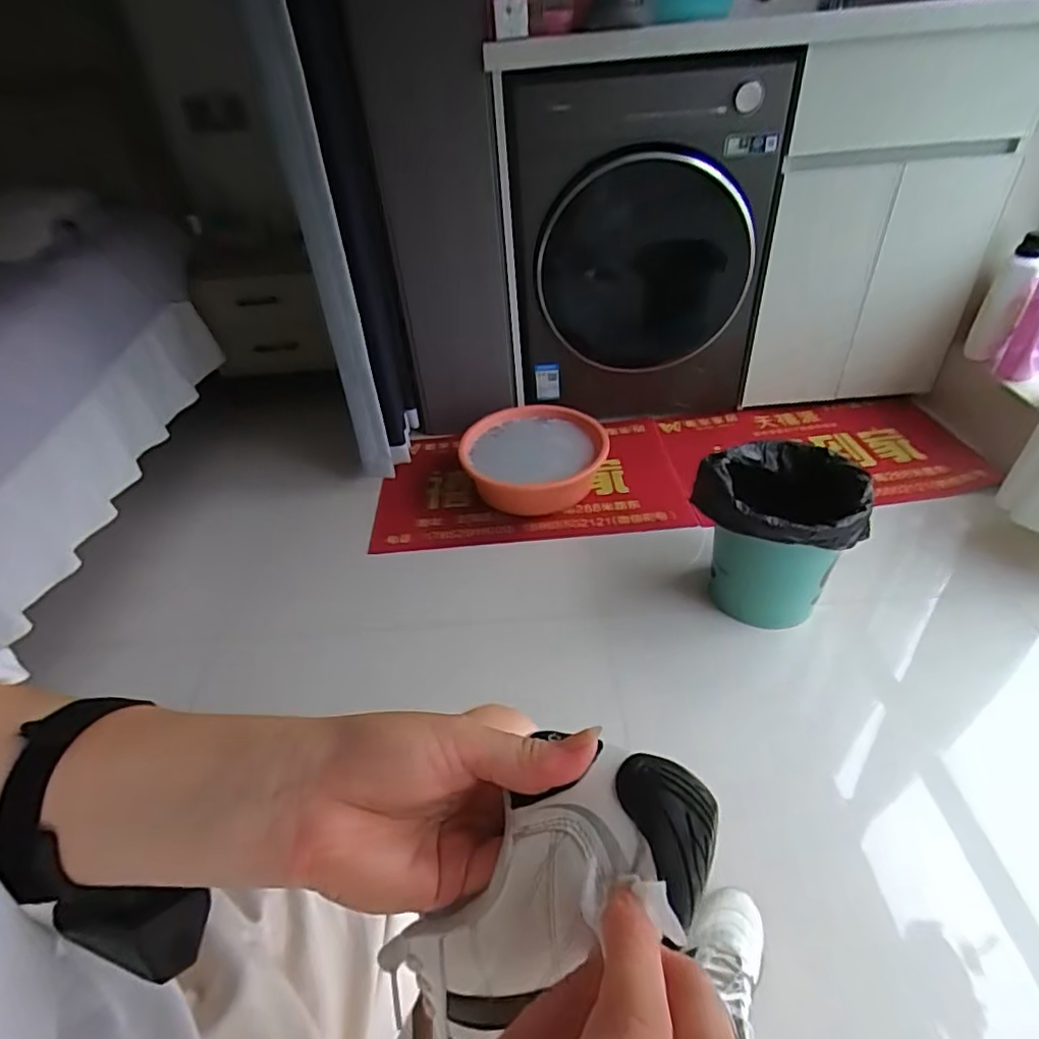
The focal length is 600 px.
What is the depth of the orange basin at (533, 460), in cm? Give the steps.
Edge pixels: (458, 456), (608, 456)
True size ≈ 39.3 cm
Size in pixels = 608 − 458 = 150 px
Depth = focal length × true size ÷ size in pixels = 600 × 39.3 ÷ 150 = 157.2 cm
